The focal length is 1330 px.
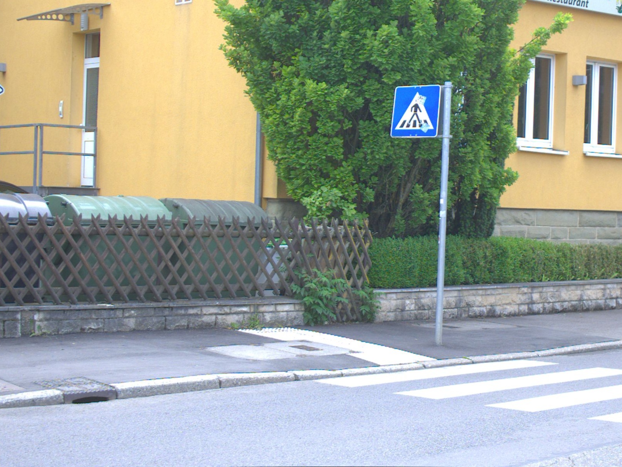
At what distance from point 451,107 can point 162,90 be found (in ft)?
23.5

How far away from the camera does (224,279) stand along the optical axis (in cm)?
1514

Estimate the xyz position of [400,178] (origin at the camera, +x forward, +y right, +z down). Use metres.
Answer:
(17.29, 1.16, -0.71)

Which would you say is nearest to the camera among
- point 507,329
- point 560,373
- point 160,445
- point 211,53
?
point 160,445

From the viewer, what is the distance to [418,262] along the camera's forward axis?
56.5ft

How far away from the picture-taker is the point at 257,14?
667 inches

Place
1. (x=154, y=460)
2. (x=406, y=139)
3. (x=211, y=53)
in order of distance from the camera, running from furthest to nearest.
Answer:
(x=211, y=53) > (x=406, y=139) > (x=154, y=460)

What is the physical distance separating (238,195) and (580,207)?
19.8ft

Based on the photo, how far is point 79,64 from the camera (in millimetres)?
23107

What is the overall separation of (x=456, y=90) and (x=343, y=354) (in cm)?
321

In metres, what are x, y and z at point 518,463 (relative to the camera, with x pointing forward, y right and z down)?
(8.62, 1.34, 1.48)

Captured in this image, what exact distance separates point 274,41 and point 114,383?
686cm

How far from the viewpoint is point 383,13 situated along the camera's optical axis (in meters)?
16.1

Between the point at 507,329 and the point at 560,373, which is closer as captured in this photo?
the point at 560,373

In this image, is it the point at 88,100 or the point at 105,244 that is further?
the point at 88,100

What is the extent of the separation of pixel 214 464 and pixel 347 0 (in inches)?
363

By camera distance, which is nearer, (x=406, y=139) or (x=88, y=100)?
(x=406, y=139)

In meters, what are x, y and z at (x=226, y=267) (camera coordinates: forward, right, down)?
(15.06, -0.95, 0.39)

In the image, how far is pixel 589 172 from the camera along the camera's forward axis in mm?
21883

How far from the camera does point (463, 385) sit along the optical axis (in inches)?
495

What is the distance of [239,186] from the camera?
19.1m

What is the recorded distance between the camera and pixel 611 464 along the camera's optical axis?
8736 mm

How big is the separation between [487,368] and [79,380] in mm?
4697
